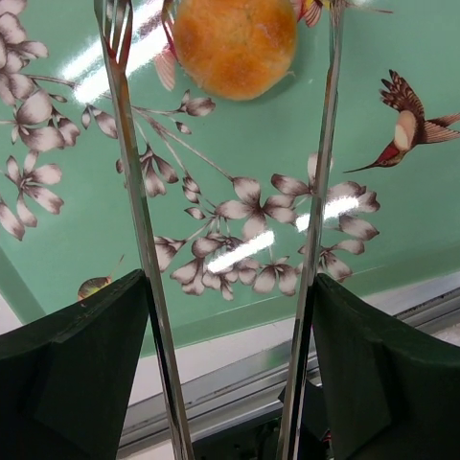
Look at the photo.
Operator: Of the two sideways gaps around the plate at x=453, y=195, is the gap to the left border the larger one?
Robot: yes
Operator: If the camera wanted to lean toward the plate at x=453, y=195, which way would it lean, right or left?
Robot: right
